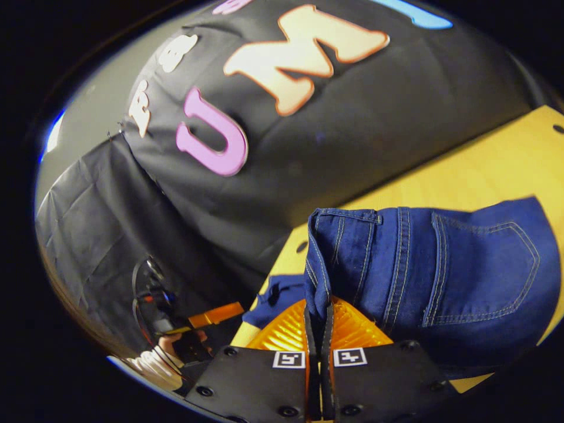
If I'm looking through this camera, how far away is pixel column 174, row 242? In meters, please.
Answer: 0.772m
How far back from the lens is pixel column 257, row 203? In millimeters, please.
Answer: 638mm
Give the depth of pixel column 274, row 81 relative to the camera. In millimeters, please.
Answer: 355mm
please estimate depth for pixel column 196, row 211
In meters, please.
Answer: 0.817m
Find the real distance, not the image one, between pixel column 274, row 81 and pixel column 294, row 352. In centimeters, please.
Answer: 51.8cm
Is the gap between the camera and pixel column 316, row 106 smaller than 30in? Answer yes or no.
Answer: Yes
